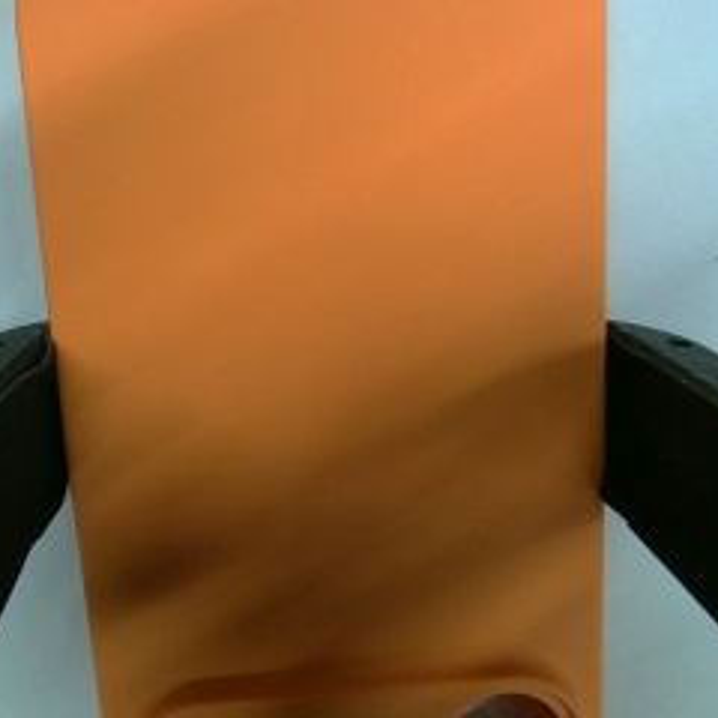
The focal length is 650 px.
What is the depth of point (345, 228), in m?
0.08
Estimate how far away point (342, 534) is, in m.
0.09
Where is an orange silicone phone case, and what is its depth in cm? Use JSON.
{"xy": [321, 163], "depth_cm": 7.8}
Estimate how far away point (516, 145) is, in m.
0.08
